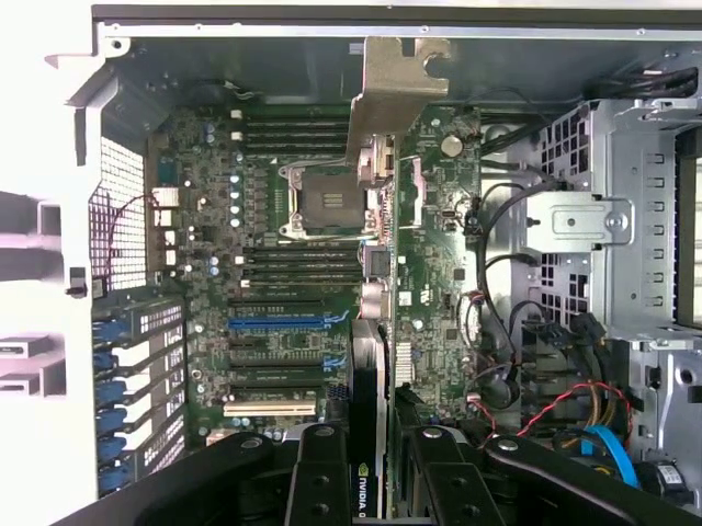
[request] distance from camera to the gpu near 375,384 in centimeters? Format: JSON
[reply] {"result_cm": 13.2}
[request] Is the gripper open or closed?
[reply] Closed around a card
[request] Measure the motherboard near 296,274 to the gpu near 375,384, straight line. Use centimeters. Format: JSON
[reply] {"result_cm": 28.8}
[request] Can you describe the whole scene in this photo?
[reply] The photo looks down into an open computer case with a green circuit board, memory slots, expansion slots and bundles of cables. A black gripper at the bottom edge is holding a graphics card edge-on above the board. Metal housings and more wiring fill the right side of the case.
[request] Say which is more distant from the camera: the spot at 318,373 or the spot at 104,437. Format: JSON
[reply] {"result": "spot at 318,373"}
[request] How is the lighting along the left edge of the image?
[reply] Very bright and overexposed
